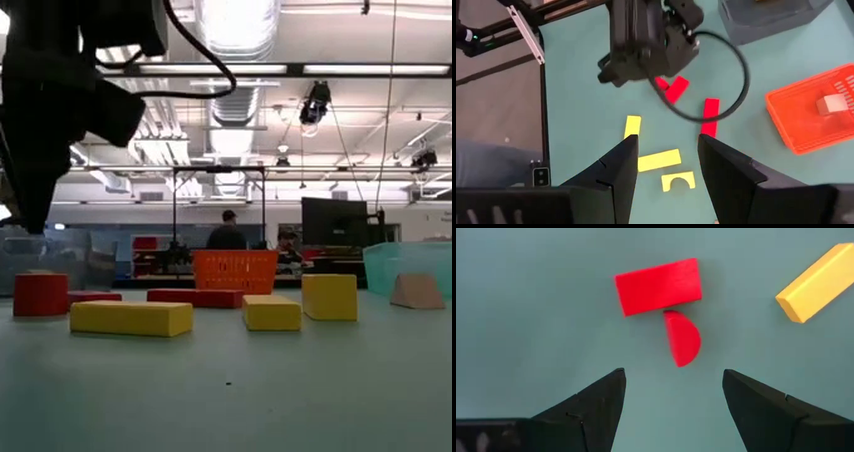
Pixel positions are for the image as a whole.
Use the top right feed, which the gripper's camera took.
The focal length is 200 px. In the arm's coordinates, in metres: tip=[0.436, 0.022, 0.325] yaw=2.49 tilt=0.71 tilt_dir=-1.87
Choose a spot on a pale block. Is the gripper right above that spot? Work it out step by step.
Pale block: at (831, 104)
Where the gripper would land: (704, 165)
Offset right in the picture ≈ 0.224 m
Offset up in the picture ≈ 0.099 m
Picture right, in the arm's axes = (cos(yaw), sin(yaw)) = (cos(2.49), sin(2.49)) = (-0.795, 0.606)
Picture up, in the arm's axes = (-sin(yaw), cos(yaw)) = (-0.606, -0.795)
Move = offset right × picture right + offset up × picture up = 0.224 × (-0.795, 0.606) + 0.099 × (-0.606, -0.795) = (-0.238, 0.057) m
Target = tip + move = (0.436, 0.022) + (-0.238, 0.057) = (0.198, 0.079) m
Distance to move = √((-0.238)² + 0.057²) = 0.245 m
Lined up (within 0.02 m)? 0.245 ≥ 0.02, so no
